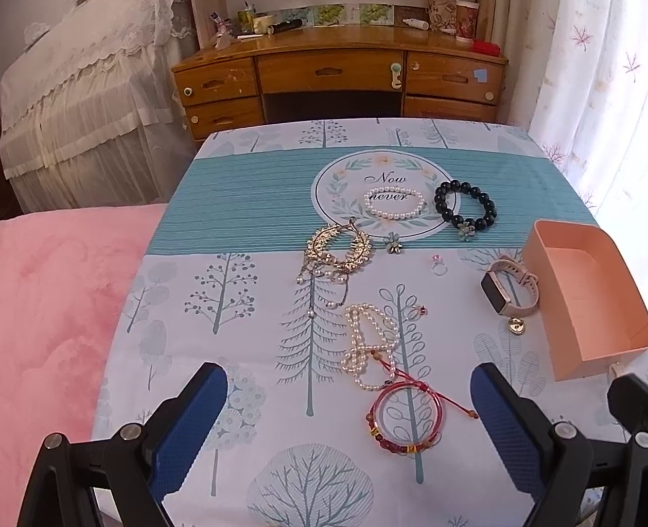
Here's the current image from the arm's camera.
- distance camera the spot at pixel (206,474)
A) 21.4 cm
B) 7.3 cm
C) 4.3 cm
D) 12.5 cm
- A) 21.4 cm
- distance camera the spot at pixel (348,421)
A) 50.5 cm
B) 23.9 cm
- B) 23.9 cm
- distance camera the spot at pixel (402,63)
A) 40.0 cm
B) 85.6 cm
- B) 85.6 cm
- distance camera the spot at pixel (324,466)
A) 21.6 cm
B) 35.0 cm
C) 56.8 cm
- A) 21.6 cm
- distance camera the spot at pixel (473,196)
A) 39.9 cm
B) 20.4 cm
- A) 39.9 cm
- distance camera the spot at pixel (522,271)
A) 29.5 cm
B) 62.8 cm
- A) 29.5 cm
